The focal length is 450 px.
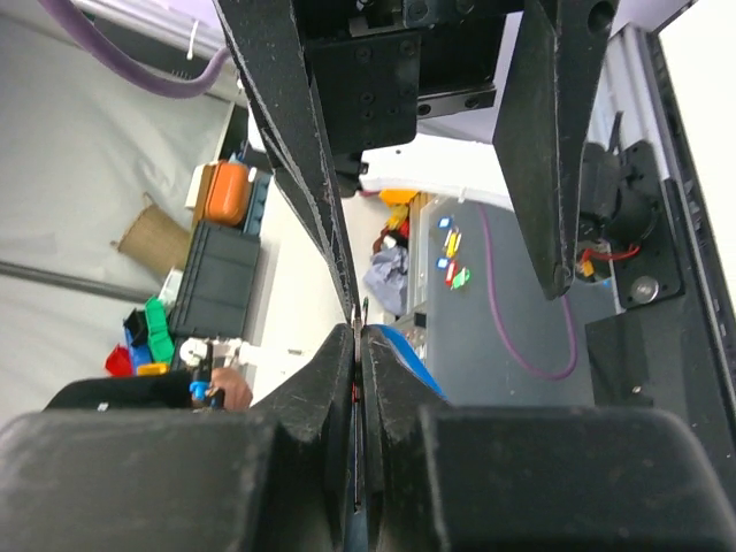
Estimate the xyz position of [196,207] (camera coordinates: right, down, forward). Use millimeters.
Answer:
(-919, -362, 2447)

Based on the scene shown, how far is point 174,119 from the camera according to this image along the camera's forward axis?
2792 millimetres

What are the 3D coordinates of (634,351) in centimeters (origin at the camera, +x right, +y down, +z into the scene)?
(29.0, 8.3, 48.4)

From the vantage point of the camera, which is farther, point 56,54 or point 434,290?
point 56,54

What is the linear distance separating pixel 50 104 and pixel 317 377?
10.356 ft

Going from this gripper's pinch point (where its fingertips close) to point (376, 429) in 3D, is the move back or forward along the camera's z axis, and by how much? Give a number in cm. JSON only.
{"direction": "back", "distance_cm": 7.5}

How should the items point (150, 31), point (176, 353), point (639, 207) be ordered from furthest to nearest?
point (176, 353), point (150, 31), point (639, 207)

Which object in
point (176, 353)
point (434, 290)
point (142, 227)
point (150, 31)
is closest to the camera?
point (150, 31)

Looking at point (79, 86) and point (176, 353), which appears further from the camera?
point (79, 86)

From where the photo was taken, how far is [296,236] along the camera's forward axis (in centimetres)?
253.5

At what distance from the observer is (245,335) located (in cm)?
224.4

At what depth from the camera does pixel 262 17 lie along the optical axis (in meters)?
0.12

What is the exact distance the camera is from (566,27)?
0.403 feet

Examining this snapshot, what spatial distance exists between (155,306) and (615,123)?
6.540 feet

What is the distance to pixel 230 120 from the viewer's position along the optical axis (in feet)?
9.61

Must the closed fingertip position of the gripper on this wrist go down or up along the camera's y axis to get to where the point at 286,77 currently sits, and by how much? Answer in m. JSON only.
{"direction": "up", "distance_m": 0.073}

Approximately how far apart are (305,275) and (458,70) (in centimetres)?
232.1

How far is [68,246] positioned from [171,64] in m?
1.98

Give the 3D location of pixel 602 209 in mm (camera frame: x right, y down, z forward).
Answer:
(233, -64, 444)

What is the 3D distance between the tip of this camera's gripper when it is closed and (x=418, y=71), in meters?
0.09

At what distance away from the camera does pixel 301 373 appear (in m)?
0.10

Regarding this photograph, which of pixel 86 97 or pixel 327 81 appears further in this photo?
pixel 86 97

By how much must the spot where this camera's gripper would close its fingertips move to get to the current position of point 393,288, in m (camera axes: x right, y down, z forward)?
(0.152, 0.053, 2.247)

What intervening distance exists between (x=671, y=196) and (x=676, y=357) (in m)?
0.17

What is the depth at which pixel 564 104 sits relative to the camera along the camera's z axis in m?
0.13

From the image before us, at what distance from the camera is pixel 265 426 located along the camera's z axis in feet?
0.12

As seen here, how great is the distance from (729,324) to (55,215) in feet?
9.01
